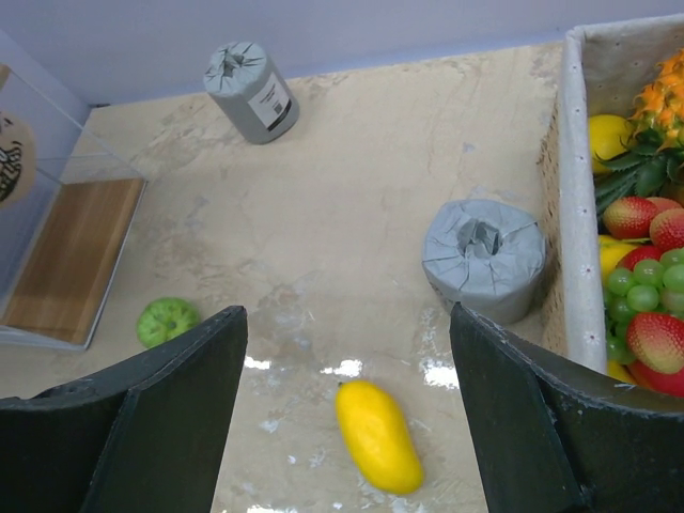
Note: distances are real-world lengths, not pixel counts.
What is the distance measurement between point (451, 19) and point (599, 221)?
40.2 centimetres

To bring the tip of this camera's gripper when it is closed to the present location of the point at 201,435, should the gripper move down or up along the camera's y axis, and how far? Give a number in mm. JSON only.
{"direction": "down", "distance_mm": 26}

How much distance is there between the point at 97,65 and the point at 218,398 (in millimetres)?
902

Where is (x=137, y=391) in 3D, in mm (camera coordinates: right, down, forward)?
(-38, 23, 75)

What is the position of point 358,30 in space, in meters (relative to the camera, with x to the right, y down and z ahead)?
(0.012, -0.359, 0.645)

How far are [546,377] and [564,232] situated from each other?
0.27m

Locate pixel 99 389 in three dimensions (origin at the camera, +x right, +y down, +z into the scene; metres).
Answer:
(-0.045, 0.023, 0.075)

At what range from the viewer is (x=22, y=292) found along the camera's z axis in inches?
27.15

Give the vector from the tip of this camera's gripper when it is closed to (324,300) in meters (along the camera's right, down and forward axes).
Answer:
(-0.032, 0.030, 0.390)

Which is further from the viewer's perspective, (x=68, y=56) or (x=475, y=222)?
(x=68, y=56)

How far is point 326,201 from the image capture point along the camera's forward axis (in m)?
0.60

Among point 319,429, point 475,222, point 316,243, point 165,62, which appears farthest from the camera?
point 165,62

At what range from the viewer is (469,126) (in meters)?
0.58

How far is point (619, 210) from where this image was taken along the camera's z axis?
0.34m

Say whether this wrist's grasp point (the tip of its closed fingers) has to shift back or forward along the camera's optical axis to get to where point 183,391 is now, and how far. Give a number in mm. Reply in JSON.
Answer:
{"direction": "back", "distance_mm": 55}

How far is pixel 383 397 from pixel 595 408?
0.39 meters

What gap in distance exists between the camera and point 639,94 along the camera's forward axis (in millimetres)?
372

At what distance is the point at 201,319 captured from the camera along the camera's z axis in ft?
1.91

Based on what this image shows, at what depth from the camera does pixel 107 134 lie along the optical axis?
82.2 centimetres

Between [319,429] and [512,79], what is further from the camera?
[512,79]

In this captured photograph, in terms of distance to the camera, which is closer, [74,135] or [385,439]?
[385,439]

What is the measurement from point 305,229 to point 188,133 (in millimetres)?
334

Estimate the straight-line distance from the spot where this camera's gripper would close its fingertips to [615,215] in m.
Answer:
0.29

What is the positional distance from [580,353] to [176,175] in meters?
0.66

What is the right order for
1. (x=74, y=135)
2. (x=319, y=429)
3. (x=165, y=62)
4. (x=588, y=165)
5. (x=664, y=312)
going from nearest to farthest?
(x=664, y=312) → (x=588, y=165) → (x=319, y=429) → (x=165, y=62) → (x=74, y=135)

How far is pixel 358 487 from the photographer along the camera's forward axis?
440 mm

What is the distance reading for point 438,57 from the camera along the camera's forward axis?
651mm
